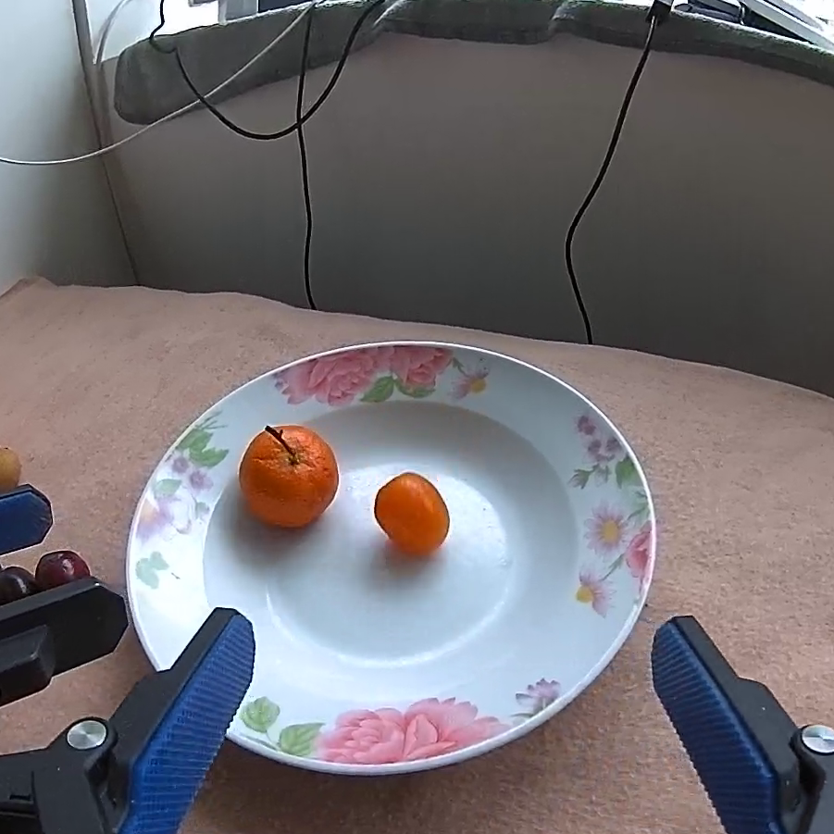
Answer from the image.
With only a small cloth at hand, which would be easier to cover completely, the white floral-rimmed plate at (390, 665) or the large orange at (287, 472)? the large orange
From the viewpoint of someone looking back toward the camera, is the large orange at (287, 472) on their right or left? right
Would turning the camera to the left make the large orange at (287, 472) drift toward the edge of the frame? no
